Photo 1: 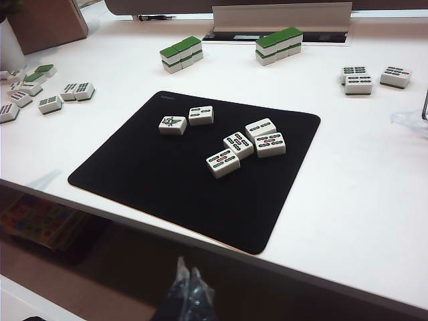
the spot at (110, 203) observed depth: 47.9cm.
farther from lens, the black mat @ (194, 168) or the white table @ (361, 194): The black mat.
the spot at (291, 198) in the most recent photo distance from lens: 42.6cm.
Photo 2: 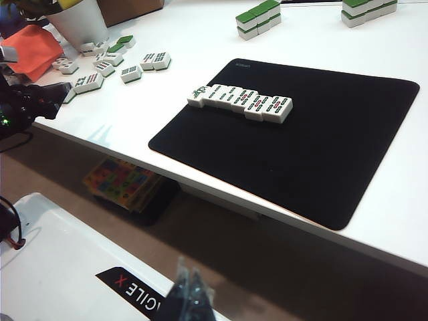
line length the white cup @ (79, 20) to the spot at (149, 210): 80.9cm.
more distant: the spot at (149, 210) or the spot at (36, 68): The spot at (149, 210).
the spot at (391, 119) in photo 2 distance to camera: 43.3cm.
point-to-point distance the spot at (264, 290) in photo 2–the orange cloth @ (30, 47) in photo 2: 110.1cm.
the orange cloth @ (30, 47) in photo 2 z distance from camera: 88.5cm.
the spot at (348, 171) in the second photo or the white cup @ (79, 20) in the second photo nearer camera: The spot at (348, 171) in the second photo.
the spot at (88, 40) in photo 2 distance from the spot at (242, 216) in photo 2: 89.9cm.
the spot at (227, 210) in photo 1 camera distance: 42.6cm.
